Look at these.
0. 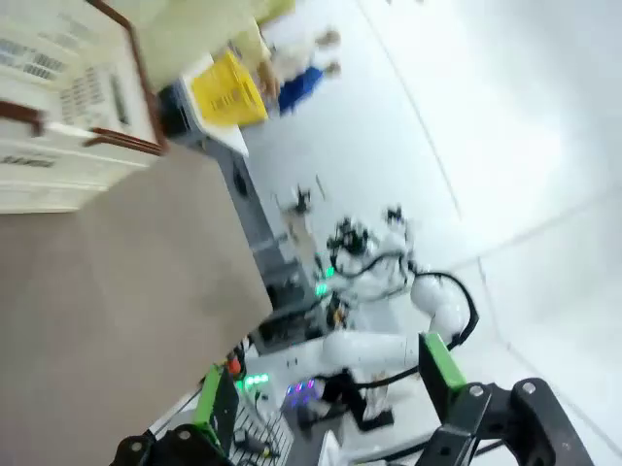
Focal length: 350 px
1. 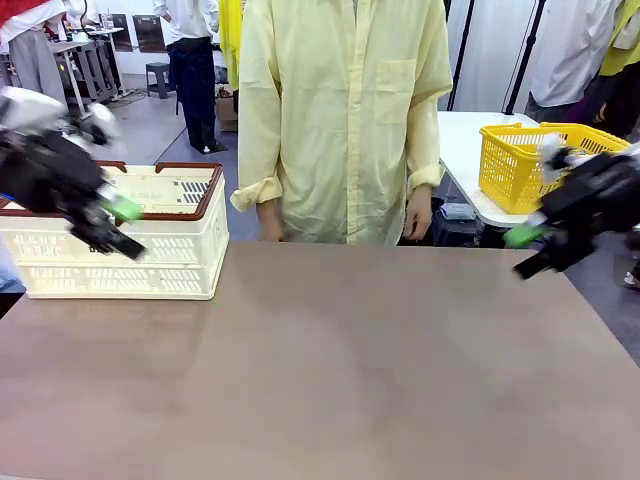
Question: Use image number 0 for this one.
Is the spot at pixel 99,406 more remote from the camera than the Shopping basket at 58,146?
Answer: yes

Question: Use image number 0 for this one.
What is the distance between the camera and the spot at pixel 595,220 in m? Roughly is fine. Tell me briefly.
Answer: About 2.8 m.

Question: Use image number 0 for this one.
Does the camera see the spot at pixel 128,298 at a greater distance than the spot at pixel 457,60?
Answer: no

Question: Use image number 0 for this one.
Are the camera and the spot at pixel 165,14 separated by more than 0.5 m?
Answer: yes

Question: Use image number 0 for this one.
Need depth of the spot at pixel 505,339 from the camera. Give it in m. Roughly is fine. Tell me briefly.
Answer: 3.2 m from the camera.

